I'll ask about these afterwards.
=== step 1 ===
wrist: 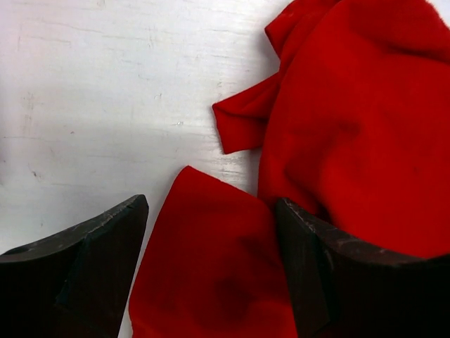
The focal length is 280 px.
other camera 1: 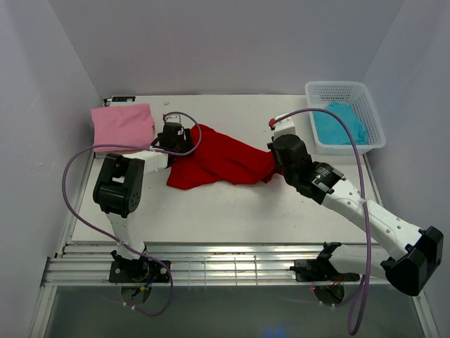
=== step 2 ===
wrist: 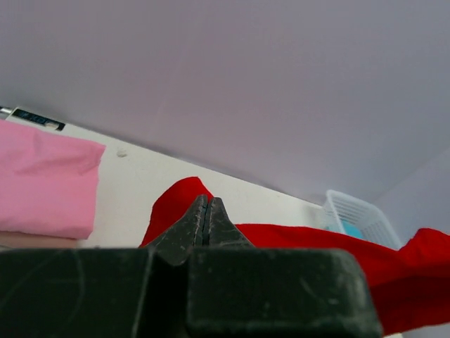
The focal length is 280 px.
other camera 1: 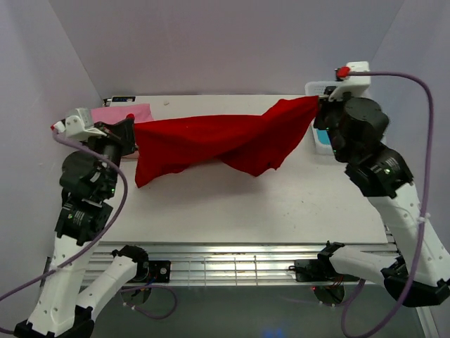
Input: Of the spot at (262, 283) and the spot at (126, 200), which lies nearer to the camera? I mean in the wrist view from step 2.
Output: The spot at (262, 283)
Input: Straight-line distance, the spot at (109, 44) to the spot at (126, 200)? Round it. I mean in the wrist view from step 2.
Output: 0.34 m
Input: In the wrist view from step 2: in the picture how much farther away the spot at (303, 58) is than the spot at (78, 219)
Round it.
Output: 0.15 m
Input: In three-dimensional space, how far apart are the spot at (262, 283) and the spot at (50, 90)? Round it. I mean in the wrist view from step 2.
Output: 0.77 m
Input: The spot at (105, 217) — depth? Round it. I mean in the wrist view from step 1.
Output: 0.11 m
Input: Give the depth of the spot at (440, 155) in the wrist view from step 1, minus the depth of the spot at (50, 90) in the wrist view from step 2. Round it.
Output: -0.51 m
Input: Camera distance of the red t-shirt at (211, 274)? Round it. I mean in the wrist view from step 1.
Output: 0.15 m
